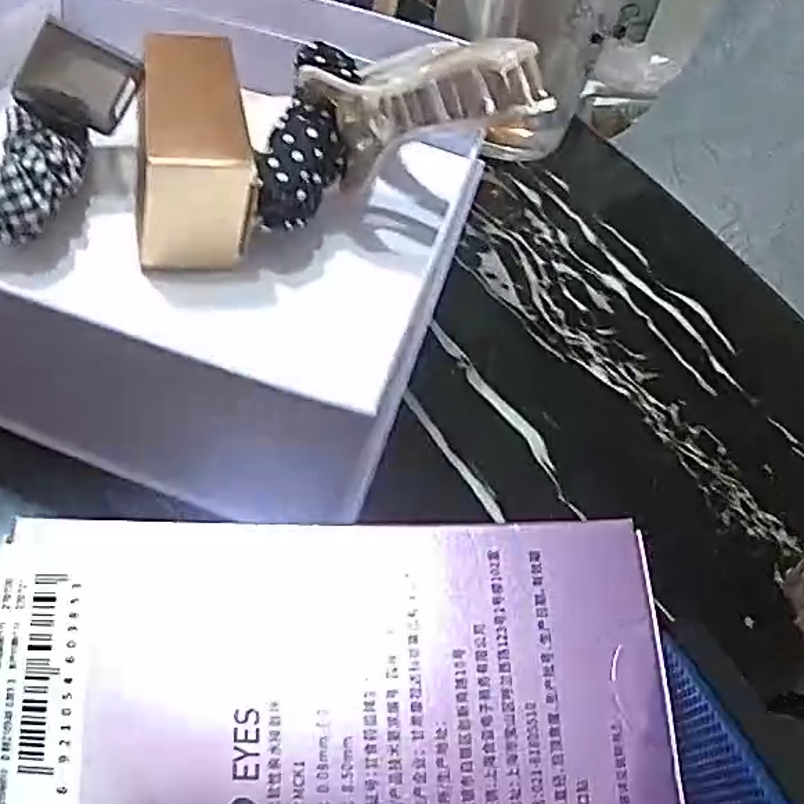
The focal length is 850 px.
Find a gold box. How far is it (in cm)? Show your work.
Position in the image: (194, 170)
Edge pixels: (139, 153), (253, 153)
Span in pixels = 253 - 139 = 114 px
Real span ≈ 3.7 cm
Distance = focal length × real span / span in pixels = 850 × 3.7 / 114 = 27.6 cm
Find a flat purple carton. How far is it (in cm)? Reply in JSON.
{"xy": [323, 696], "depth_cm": 9.9}
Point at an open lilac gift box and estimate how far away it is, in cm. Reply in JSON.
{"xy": [101, 406], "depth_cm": 21.8}
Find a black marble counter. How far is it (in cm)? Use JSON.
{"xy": [599, 447], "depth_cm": 27.3}
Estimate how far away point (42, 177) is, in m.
0.268
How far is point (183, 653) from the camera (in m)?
0.102
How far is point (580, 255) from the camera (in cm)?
34.3
